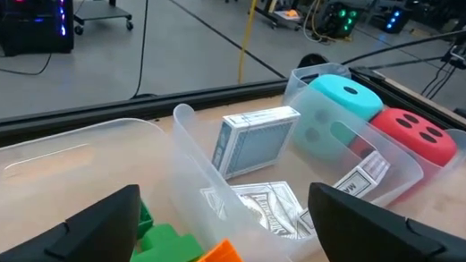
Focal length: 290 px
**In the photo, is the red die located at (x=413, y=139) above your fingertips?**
Yes.

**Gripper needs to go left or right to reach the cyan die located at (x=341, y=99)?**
The answer is right.

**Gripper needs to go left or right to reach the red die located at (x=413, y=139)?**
The answer is right.

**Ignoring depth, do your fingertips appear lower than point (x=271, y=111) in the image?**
Yes.

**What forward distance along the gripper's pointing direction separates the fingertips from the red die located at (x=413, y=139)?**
About 174 mm.

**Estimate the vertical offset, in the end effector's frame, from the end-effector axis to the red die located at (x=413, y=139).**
Go 39 mm down.

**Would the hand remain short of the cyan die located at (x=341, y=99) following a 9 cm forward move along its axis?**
yes

